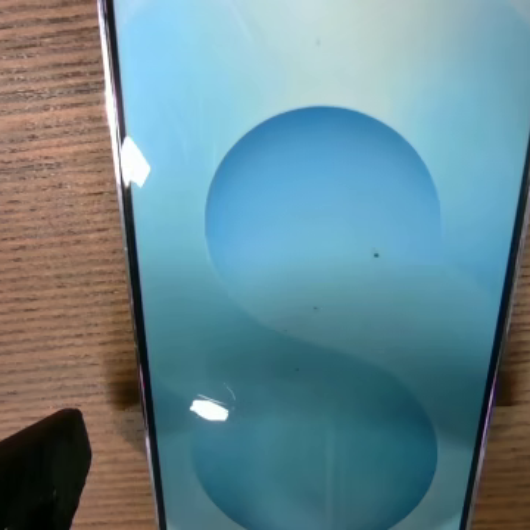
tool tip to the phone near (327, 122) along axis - 0.4 inches
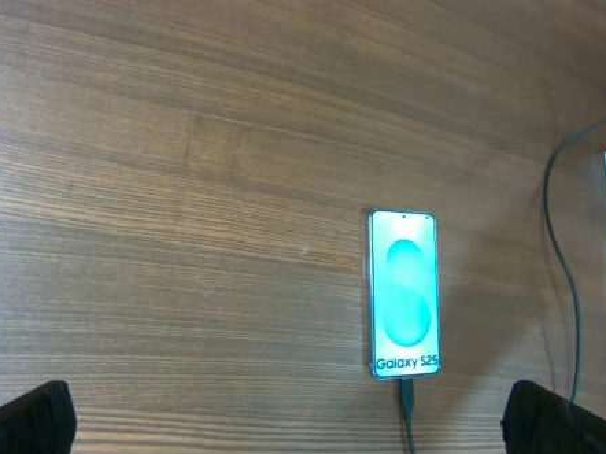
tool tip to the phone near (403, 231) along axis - 11.6 inches
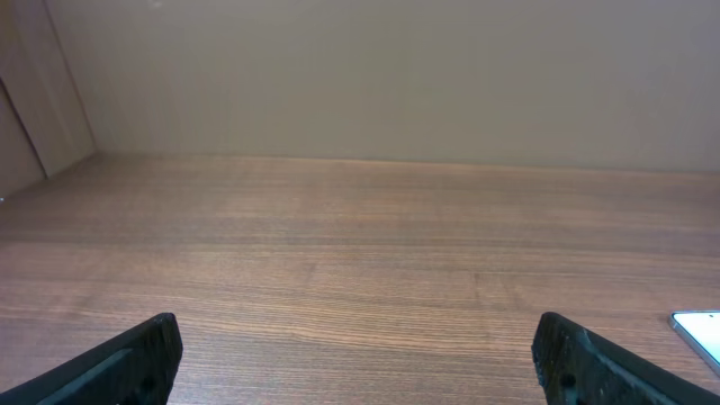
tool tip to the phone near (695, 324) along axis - 6.2 inches
